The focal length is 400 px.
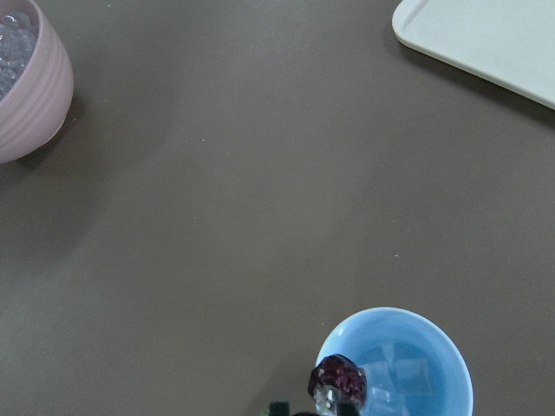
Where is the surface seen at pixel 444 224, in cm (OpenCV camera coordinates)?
(12.5, 1.3, 30.2)

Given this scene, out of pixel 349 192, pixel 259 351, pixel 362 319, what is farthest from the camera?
pixel 349 192

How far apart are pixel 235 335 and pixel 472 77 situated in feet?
0.96

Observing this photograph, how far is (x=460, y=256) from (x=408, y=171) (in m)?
0.08

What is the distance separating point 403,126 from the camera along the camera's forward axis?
34.2 centimetres

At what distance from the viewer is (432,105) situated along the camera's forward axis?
0.34m

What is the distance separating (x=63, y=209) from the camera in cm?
42.3

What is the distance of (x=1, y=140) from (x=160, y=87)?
0.545 ft

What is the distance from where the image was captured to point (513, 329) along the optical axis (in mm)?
263

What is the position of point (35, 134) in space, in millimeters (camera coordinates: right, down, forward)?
(-253, -75, 416)

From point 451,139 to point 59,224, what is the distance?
0.39m

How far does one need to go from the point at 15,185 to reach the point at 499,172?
495mm

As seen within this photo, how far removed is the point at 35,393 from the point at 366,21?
1.517ft

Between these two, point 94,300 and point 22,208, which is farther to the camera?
point 22,208

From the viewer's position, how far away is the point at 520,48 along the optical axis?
0.34m

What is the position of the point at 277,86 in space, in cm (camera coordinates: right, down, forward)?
(-0.1, -12.0, 40.0)

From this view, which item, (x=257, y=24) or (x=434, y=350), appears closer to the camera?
(x=434, y=350)

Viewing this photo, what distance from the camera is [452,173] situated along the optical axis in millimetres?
315

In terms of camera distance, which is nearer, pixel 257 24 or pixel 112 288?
pixel 112 288

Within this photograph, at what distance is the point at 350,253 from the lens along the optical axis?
1.032ft

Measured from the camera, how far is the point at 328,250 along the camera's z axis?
321 mm

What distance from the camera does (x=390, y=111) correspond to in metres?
0.35

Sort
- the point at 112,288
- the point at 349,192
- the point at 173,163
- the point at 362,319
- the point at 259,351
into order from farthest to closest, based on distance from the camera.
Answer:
the point at 173,163
the point at 112,288
the point at 349,192
the point at 259,351
the point at 362,319
